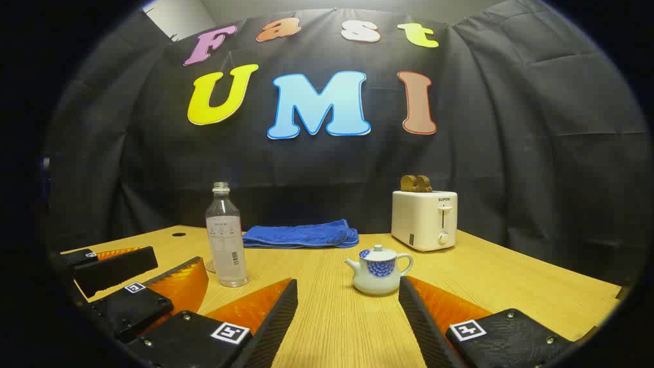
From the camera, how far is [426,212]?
439mm

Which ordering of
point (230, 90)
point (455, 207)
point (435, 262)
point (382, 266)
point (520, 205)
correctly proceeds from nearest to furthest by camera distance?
point (382, 266), point (435, 262), point (455, 207), point (520, 205), point (230, 90)

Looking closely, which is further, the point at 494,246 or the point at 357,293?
the point at 494,246

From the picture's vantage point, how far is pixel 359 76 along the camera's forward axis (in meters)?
0.676

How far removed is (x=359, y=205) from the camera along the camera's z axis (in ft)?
2.219

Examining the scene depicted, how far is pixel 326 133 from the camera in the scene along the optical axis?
674 mm

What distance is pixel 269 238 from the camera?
21.57 inches

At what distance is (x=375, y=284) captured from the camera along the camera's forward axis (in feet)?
0.895

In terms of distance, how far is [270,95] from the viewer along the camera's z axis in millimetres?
675

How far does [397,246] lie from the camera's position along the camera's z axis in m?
0.521

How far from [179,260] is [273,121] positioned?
0.571 m

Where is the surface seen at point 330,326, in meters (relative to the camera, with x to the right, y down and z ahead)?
(-0.001, 0.203, 0.204)

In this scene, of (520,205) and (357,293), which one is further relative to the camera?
(520,205)

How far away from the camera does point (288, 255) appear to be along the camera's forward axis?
1.593 ft

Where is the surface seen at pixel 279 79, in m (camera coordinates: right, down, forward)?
(-0.188, -0.448, 0.676)

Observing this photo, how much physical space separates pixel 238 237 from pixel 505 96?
39.62 inches

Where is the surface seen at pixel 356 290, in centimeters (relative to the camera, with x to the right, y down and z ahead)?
(4.6, 20.2, 30.4)

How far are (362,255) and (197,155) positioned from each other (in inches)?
28.08

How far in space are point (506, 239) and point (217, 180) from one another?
3.542 feet

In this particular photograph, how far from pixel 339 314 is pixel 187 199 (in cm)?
72.5

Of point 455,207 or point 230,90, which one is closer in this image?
point 455,207

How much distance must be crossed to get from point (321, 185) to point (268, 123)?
0.308 metres

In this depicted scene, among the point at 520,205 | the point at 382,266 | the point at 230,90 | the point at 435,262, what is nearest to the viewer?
the point at 382,266
